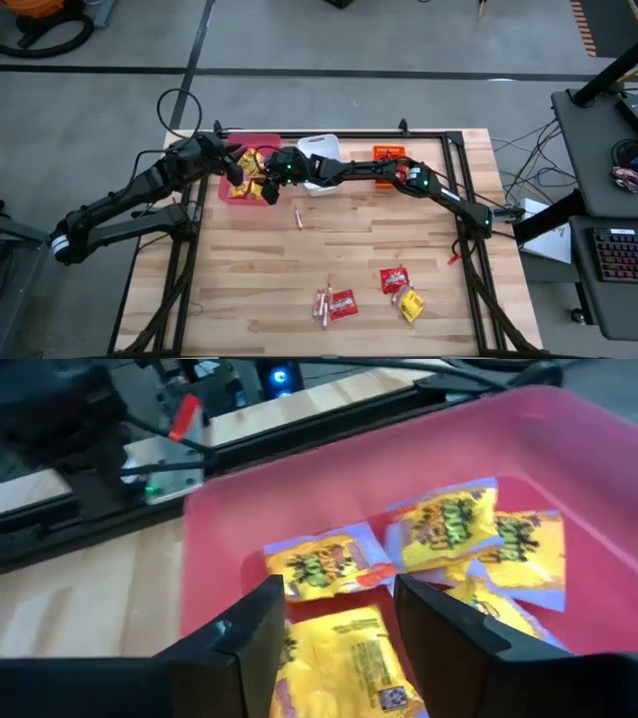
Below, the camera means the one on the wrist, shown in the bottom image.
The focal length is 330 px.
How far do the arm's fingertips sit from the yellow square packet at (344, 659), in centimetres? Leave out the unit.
6.5
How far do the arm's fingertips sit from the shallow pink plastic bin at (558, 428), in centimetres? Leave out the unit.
20.3
